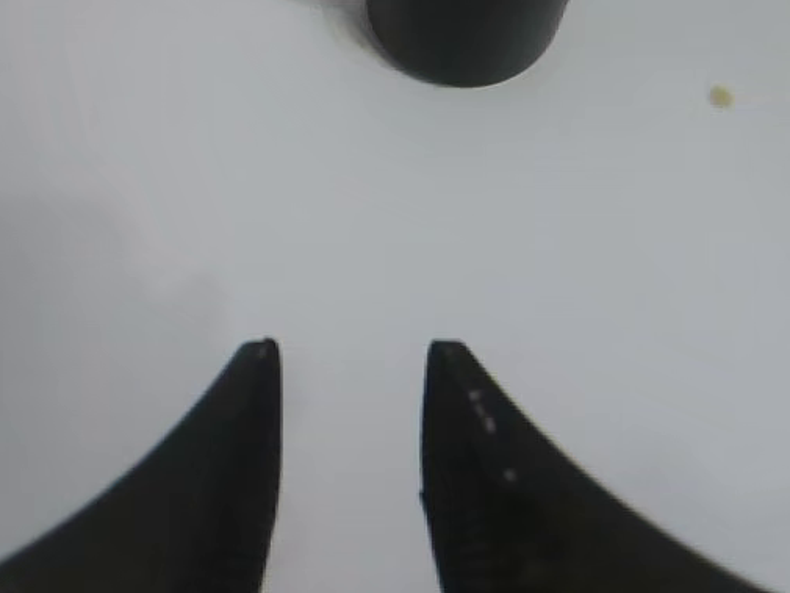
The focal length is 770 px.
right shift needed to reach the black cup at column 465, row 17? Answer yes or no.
Yes
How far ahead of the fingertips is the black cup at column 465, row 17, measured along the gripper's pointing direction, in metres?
Around 0.214 m
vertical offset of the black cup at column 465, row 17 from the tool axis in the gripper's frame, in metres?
Up by 0.030 m
